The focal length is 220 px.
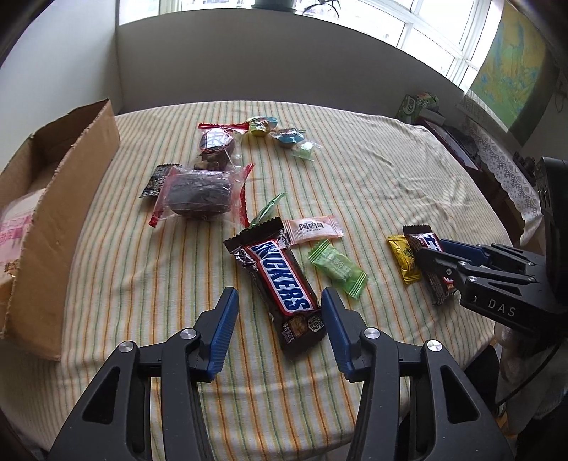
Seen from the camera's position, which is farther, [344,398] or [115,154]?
[115,154]

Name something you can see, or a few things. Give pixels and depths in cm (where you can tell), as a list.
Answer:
- open cardboard box (64, 199)
- striped tablecloth (355, 184): 22.0 cm

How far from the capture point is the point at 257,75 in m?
0.577

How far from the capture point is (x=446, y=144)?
0.586 metres

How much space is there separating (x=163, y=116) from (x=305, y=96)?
0.609 metres

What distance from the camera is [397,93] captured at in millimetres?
687

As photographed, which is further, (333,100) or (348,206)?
(333,100)

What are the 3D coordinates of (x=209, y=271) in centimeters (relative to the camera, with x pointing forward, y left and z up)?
(13.9, 4.7, -2.4)

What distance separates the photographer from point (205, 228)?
0.516ft

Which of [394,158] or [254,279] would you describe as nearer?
[254,279]

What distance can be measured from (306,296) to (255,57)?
0.728m

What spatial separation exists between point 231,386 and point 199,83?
77.5 cm

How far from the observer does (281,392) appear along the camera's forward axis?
104 millimetres

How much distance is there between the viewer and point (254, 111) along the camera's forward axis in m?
0.275

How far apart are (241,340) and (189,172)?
0.390 feet

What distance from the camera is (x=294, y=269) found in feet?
0.404

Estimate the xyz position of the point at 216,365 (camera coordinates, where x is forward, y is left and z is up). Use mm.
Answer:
(70, 24, -49)

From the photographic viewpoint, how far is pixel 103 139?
15.3 centimetres
